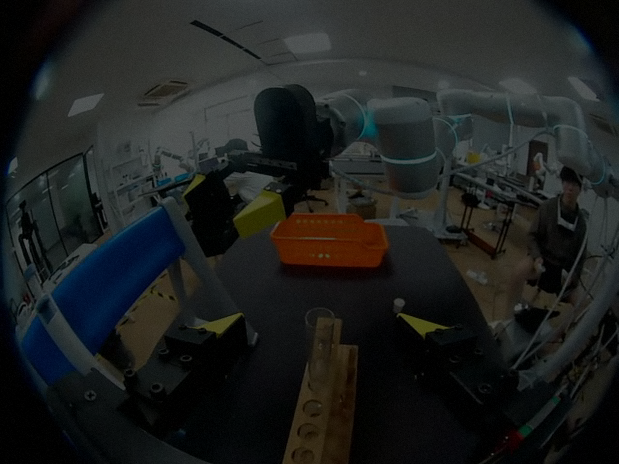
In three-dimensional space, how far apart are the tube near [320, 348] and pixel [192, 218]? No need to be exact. 52 inches.
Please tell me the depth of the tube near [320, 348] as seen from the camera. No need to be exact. 6 inches.
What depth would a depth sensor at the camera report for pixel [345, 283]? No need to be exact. 19 inches.
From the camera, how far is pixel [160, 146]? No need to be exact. 70 inches.
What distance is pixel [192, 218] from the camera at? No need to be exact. 45 inches.
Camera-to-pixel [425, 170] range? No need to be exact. 11 inches.
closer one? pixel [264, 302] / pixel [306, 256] Pixel [264, 302].
